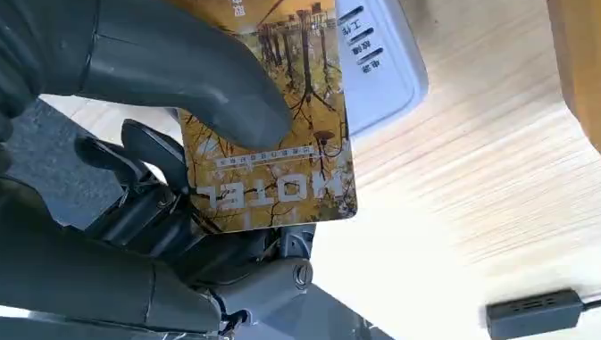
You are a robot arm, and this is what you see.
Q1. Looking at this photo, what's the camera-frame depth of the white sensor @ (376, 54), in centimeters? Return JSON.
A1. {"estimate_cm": 16.8}

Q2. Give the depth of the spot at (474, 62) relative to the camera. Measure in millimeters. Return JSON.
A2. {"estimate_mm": 195}

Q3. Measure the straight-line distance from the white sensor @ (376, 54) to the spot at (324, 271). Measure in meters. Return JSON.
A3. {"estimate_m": 0.201}

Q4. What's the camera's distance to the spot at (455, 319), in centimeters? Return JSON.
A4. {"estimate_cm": 40.1}

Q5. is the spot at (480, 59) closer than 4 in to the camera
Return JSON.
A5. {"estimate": false}

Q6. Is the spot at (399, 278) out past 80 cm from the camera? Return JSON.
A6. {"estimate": false}

